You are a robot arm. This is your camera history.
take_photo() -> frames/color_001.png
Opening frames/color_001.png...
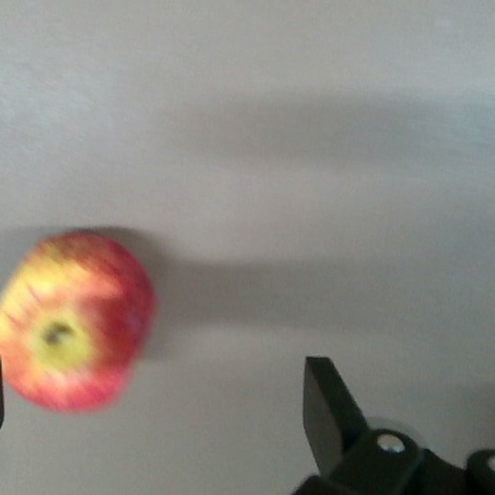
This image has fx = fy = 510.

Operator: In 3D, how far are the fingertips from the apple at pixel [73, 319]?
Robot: 5.1 cm from the fingertips.
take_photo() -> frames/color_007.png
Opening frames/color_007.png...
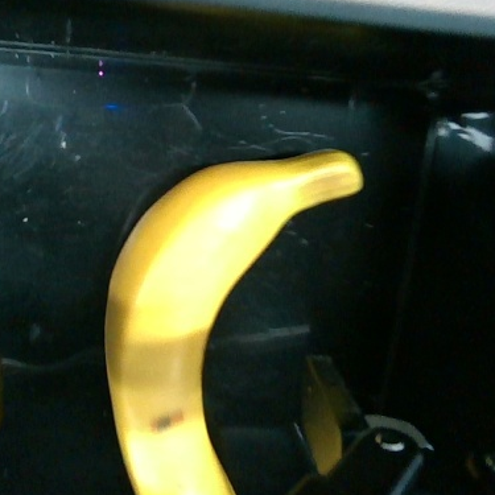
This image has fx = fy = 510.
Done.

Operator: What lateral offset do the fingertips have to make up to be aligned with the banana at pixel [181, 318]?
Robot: Close to 0.9 cm to the right.
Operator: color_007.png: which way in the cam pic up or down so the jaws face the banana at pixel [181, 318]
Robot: Up from the camera's view.
